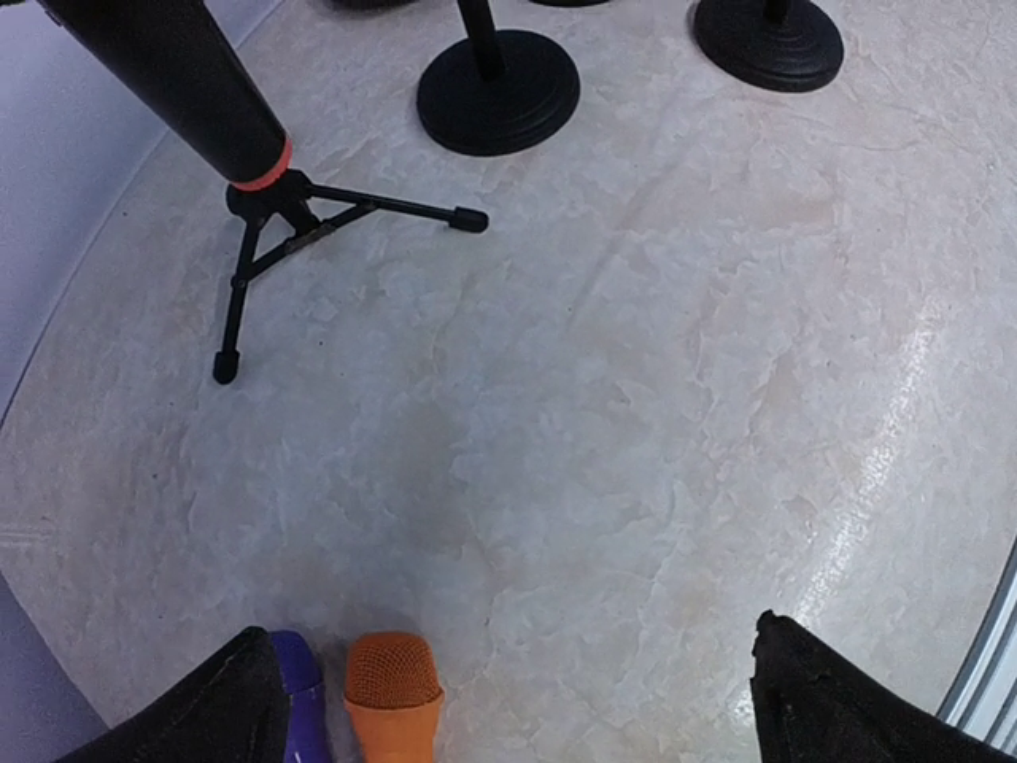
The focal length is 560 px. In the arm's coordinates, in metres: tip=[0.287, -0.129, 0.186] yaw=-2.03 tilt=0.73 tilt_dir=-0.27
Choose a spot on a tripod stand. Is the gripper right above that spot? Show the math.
Tripod stand: pixel (288, 197)
Going straight down, the gripper lands at: (577, 577)
Error right in the image: about -0.140 m
Error up in the image: about 0.194 m
Image right, in the arm's axes = (cos(yaw), sin(yaw)) = (cos(-2.03), sin(-2.03)) = (-0.443, -0.896)
Image up, in the arm's axes = (-sin(yaw), cos(yaw)) = (0.896, -0.443)
Move = error right * image right + error up * image up = -0.140 * (-0.443, -0.896) + 0.194 * (0.896, -0.443) = (0.236, 0.039) m
New position = tip + move = (0.287, -0.129) + (0.236, 0.039) = (0.523, -0.090) m
Length of the move = sqrt(0.236^2 + 0.039^2) = 0.239 m
Lined up (within 0.02 m)? 0.239 >= 0.02, so no
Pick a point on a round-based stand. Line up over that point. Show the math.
Round-based stand: pixel (782, 46)
Going straight down, the gripper lands at: (577, 577)
Error right in the image: about 0.165 m
Error up in the image: about 0.321 m
Image right, in the arm's axes = (cos(yaw), sin(yaw)) = (cos(-2.03), sin(-2.03)) = (-0.443, -0.896)
Image up, in the arm's axes = (-sin(yaw), cos(yaw)) = (0.896, -0.443)
Move = error right * image right + error up * image up = 0.165 * (-0.443, -0.896) + 0.321 * (0.896, -0.443) = (0.215, -0.290) m
New position = tip + move = (0.287, -0.129) + (0.215, -0.290) = (0.502, -0.419) m
Length of the move = sqrt(0.215^2 + (-0.290)^2) = 0.361 m
Already lined up (within 0.02 m)? 0.361 >= 0.02, so no
